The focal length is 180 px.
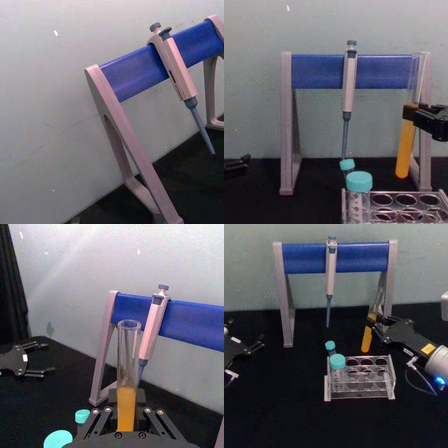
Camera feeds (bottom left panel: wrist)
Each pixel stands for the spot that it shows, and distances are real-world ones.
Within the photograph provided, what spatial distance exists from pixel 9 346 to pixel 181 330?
74.9cm

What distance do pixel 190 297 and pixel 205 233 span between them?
0.418 ft

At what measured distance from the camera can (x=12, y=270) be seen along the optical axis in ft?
2.96

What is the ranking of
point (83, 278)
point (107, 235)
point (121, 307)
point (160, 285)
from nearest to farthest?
1. point (160, 285)
2. point (121, 307)
3. point (107, 235)
4. point (83, 278)

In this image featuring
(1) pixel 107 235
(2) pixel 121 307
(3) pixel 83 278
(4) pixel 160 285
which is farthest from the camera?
(3) pixel 83 278

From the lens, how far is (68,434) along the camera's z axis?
0.23 m

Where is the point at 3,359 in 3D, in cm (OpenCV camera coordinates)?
(-22.6, 4.9, 38.5)

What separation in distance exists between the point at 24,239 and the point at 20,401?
69.9cm

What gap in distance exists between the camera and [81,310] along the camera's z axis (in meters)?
0.68

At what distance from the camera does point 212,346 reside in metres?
0.28

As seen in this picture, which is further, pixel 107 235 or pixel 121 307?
pixel 107 235

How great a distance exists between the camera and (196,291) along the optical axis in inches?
15.49

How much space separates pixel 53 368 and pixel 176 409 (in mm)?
303

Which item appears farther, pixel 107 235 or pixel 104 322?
pixel 107 235

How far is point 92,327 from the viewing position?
66.4 cm

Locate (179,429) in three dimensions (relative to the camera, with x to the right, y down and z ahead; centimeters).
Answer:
(14.3, 19.8, 37.9)

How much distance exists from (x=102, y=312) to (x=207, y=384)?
0.37 m

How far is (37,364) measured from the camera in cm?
64.8

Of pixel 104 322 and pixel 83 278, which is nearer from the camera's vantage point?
pixel 104 322

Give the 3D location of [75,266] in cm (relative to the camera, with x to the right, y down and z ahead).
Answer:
(-12.6, -24.0, 63.8)

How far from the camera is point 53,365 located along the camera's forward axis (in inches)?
25.30

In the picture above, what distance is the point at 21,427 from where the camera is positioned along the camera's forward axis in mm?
389

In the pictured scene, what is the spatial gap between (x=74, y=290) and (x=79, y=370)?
29.1 cm
